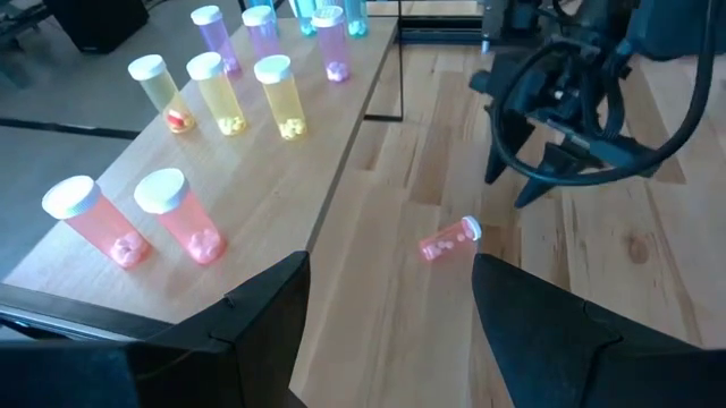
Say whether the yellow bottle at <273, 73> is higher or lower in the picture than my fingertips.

Higher

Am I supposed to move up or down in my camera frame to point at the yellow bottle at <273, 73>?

Up

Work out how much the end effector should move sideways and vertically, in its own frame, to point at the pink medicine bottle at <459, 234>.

Right: 92mm and down: 109mm

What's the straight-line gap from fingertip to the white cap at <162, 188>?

145mm

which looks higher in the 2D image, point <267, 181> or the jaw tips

Point <267, 181>

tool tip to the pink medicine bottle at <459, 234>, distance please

306mm

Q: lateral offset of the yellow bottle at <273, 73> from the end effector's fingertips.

Left: 75mm

